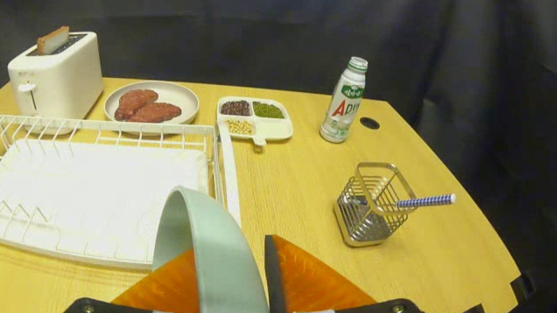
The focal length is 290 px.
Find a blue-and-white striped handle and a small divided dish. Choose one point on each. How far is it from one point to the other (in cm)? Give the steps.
Blue-and-white striped handle: at (425, 201), depth ≈ 29.0 cm
Small divided dish: at (255, 117), depth ≈ 60.3 cm
Difference in the image plane ≈ 23.6 cm
Depth difference = 60.3 − 29.0 = 31.3 cm
Total distance = √(difference in the image plane² + depth difference²) = √(23.6² + 31.3²) = 39.2 cm
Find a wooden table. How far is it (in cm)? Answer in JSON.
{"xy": [295, 195], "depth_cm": 43.6}
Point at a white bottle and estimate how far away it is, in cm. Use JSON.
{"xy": [345, 102], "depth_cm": 52.9}
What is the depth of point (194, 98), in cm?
61.6
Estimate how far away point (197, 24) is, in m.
0.75
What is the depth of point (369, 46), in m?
0.86
